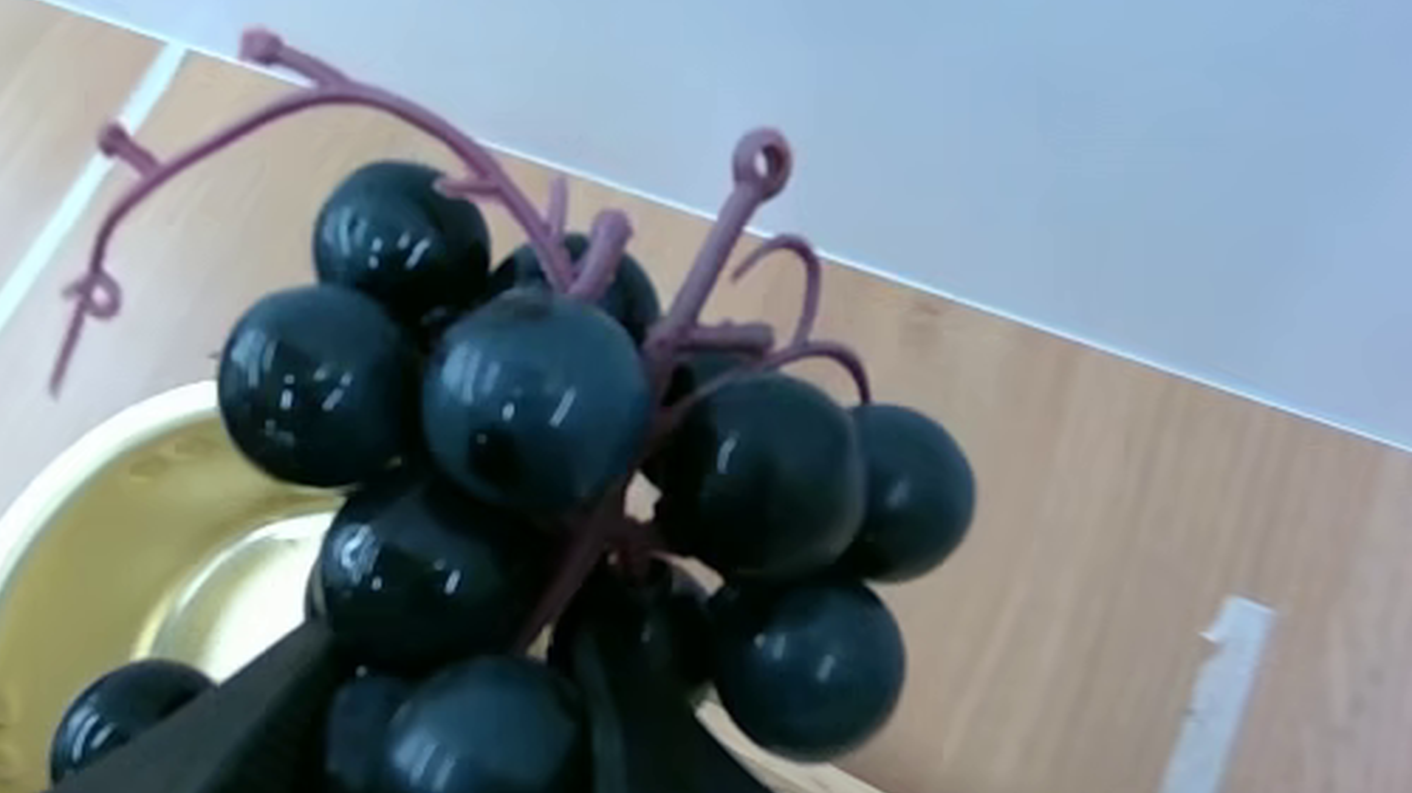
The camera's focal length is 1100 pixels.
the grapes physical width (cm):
2.2
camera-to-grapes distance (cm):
10.5
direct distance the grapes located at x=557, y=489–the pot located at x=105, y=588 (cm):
28.1
